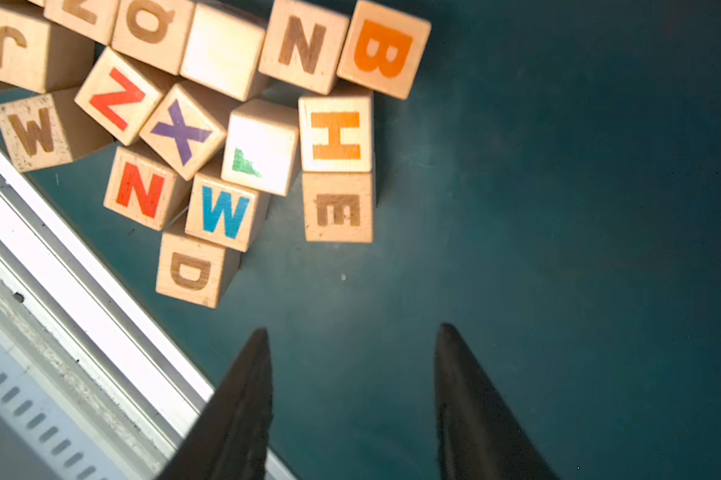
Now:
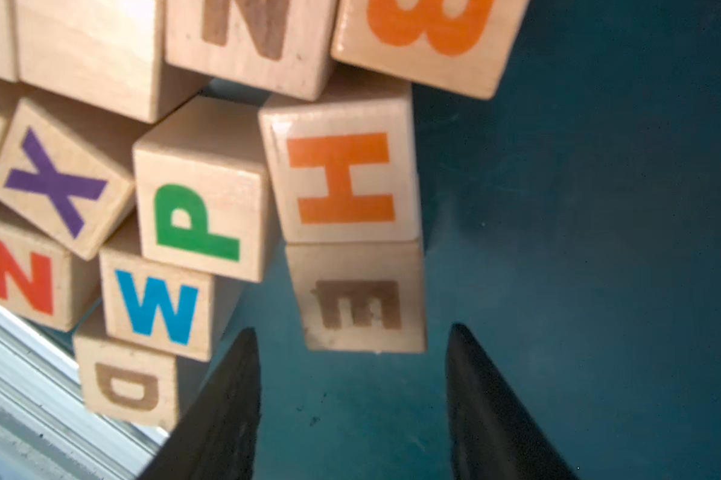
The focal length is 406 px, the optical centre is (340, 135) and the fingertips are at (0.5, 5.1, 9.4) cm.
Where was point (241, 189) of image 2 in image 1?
[283, 139]
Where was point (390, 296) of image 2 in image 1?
[355, 204]
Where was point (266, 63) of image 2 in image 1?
[306, 75]
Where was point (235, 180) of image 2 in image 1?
[281, 135]
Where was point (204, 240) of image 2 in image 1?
[258, 169]
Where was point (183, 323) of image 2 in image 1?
[235, 223]
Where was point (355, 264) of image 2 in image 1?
[338, 184]
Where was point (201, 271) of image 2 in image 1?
[253, 188]
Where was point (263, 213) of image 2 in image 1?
[293, 154]
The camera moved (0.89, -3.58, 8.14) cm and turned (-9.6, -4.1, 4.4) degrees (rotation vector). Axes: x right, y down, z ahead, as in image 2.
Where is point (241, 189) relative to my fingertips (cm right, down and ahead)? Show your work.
In image 1: (283, 139)
Lens distortion: small
With the camera's turn undone = (283, 139) rotated by (9.6, 4.1, -4.4) degrees = (310, 74)
Shift in y = 74 - 189 = -115 px
Pixels from centre = 74 - 135 = -61 px
Depth = (focal length × move down - pixels from centre × move ahead) / shift = (406 × (-3.58) - (-61) × 8.14) / (-115) = (-1453.48 - (-496.54)) / (-115) = -956.94 / (-115) = 8.3 cm
Right of the camera = (x - centre x) × depth / focal length = (241 - 340) × 8.3 / 406 = -2.0 cm
Down from the camera = (y - centre y) × depth / focal length = (189 - 135) × 8.3 / 406 = 1.1 cm
Offset = (right, down, depth) - fingertips = (-2.0, 1.1, 8.3) - (0.5, 5.1, 9.4) = (-2.5, -4.0, -1.1) cm
Would the fingertips close on that exact spot? no
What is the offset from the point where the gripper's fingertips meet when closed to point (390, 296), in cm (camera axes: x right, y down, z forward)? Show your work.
In image 1: (355, 204)
Lens distortion: small
With the camera's turn undone = (355, 204) rotated by (9.6, 4.1, -4.4) degrees = (386, 133)
Shift in y = 133 - 296 = -163 px
Pixels from centre = 133 - 135 = -2 px
Depth = (focal length × move down - pixels from centre × move ahead) / shift = (406 × (-3.58) - (-2) × 8.14) / (-163) = (-1453.48 - (-16.28)) / (-163) = -1437.2 / (-163) = 8.8 cm
Right of the camera ≈ 1.1 cm
Down from the camera ≈ 3.3 cm
Offset = (right, down, depth) - fingertips = (1.1, 3.3, 8.8) - (0.5, 5.1, 9.4) = (0.6, -1.8, -0.6) cm
Would the fingertips close on that exact spot? no
